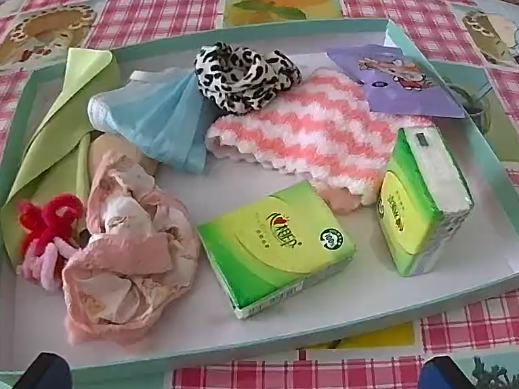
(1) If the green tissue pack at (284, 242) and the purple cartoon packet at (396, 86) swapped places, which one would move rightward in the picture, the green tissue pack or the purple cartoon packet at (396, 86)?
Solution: the green tissue pack
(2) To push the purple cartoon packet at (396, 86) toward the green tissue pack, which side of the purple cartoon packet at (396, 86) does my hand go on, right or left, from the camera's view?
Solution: right
